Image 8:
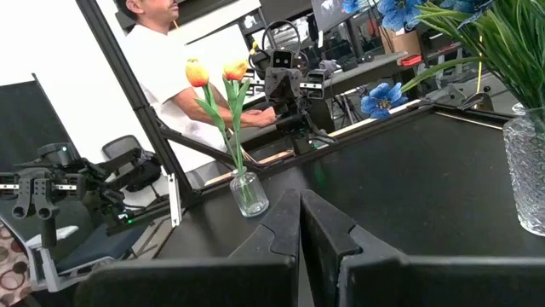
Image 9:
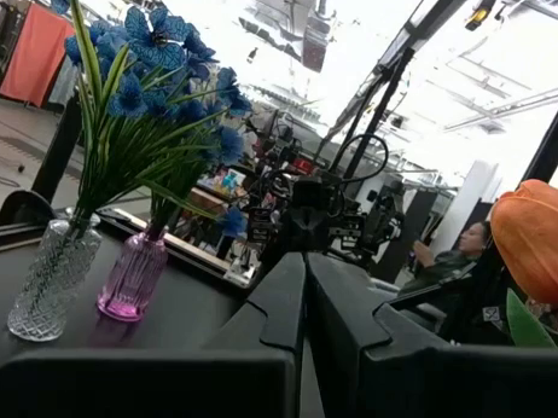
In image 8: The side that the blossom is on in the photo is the right.
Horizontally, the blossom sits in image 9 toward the left.
